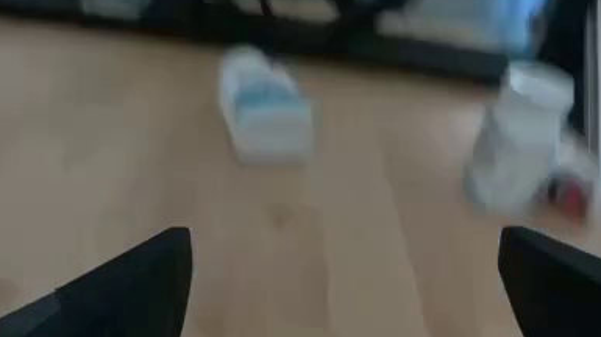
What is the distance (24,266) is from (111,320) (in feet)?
0.63

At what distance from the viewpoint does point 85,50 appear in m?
0.42

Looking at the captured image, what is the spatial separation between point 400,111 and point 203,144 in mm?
178

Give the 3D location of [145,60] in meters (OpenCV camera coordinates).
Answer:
(-0.132, -0.092, 0.430)

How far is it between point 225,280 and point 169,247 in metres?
0.16

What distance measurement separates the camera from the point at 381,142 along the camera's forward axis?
0.38 m

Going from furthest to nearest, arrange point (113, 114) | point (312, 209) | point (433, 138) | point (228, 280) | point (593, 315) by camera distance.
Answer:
point (433, 138) → point (113, 114) → point (312, 209) → point (228, 280) → point (593, 315)

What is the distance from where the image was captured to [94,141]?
32.2 centimetres

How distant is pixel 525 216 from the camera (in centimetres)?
33.6

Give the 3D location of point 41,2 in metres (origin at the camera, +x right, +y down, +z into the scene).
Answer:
(-0.230, -0.148, 0.445)

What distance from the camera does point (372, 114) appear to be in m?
0.42

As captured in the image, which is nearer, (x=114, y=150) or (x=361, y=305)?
(x=361, y=305)

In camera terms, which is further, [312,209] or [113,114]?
[113,114]

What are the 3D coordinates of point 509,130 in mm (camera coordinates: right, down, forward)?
(125, -23, 300)

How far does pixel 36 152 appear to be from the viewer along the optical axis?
0.995ft

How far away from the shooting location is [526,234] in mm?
99

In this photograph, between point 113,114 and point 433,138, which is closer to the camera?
point 113,114

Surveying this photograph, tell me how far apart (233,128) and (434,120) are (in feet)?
0.62

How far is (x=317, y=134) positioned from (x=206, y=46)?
162 millimetres

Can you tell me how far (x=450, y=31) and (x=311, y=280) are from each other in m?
0.40

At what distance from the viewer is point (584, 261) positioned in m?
0.09

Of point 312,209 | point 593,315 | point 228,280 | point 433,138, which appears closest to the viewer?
point 593,315

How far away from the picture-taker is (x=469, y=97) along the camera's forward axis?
1.574 ft
